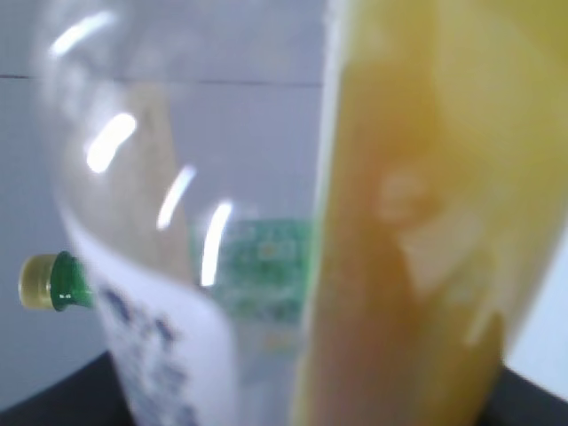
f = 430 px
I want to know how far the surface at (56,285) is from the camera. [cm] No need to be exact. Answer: 22cm
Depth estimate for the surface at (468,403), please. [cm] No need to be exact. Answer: 7cm
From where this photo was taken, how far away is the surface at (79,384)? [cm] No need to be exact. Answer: 7cm
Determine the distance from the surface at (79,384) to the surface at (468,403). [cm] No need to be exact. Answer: 6cm
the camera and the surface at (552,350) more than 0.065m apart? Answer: yep
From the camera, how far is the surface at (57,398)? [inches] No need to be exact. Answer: 3in
